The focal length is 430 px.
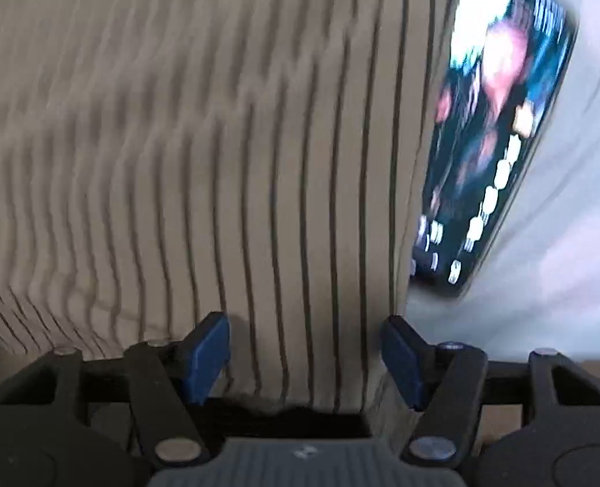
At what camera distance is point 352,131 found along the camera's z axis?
0.16 meters

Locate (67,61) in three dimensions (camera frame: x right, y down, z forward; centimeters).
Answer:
(-11.8, -9.0, 18.0)

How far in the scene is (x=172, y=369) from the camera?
0.10 meters

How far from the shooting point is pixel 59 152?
18.4 centimetres

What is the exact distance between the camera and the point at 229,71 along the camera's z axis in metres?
0.17

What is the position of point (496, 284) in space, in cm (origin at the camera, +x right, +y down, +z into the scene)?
(8.3, 1.8, 16.9)

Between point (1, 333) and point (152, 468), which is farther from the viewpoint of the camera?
point (1, 333)

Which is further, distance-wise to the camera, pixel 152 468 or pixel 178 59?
pixel 178 59

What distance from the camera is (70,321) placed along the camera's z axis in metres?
0.18

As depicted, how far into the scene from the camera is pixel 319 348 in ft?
0.56

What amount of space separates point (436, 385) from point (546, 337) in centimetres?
11.9

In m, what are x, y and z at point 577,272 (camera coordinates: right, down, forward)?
(0.124, 0.014, 0.164)

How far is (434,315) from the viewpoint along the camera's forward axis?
6.88 inches

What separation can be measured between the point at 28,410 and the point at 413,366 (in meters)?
0.08

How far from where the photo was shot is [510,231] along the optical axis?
16.5cm

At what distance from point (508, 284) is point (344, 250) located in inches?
2.89

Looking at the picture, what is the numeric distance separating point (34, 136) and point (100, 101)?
45 mm

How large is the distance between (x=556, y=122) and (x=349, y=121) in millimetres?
92

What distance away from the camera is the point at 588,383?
0.07 m

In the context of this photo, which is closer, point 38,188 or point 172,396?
point 172,396

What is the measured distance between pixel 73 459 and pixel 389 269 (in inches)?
5.31
